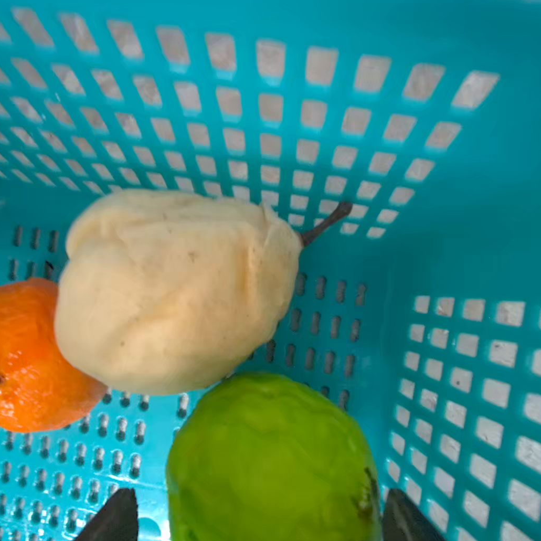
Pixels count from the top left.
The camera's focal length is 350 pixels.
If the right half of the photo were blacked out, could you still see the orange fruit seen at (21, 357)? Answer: yes
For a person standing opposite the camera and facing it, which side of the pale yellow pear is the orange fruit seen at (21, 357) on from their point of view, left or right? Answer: right
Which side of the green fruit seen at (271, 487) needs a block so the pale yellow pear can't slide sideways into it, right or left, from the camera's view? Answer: left
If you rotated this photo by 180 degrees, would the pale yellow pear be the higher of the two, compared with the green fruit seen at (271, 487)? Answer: no
